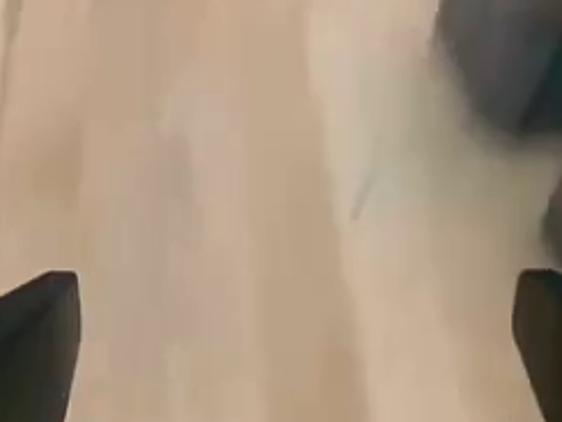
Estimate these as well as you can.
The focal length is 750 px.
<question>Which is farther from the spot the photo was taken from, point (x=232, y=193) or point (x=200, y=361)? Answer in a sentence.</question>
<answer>Point (x=232, y=193) is the farther one.</answer>
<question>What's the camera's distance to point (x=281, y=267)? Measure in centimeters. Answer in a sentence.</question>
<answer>That's 38 centimetres.</answer>
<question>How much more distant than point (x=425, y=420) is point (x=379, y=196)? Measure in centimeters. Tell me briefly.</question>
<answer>Around 7 centimetres, I think.</answer>
